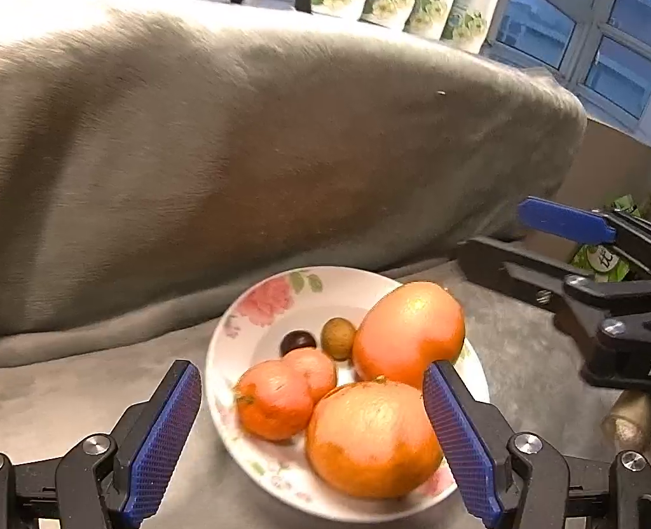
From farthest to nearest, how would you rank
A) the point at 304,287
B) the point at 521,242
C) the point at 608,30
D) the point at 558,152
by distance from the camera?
the point at 608,30 → the point at 521,242 → the point at 558,152 → the point at 304,287

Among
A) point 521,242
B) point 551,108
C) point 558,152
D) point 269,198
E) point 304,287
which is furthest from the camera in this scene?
point 521,242

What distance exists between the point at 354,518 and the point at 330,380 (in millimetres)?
80

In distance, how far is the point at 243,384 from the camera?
183 millimetres

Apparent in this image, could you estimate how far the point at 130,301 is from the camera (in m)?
0.232

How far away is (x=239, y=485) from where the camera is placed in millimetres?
185

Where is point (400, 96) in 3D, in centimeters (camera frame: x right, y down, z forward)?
(4.7, -10.4, 22.4)

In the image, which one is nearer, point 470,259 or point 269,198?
point 470,259

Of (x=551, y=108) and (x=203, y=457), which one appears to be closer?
(x=203, y=457)

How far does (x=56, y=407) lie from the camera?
18.2 centimetres

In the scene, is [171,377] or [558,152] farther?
[558,152]

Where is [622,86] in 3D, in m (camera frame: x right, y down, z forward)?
(1.439, -0.851, 1.329)

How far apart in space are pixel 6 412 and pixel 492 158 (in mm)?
415

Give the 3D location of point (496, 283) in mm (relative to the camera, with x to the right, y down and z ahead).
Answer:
(64, 7, 136)

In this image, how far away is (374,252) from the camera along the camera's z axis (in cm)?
32.6

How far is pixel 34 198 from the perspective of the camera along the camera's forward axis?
0.503ft

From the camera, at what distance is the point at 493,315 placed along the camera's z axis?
336 mm

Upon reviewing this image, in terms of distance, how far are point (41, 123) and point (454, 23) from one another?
1.573 feet

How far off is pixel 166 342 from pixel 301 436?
0.109 m

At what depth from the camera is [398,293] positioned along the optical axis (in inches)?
9.23

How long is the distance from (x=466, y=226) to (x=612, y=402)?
0.760 ft

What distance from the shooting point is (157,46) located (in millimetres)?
142

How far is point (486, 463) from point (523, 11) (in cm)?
168.3
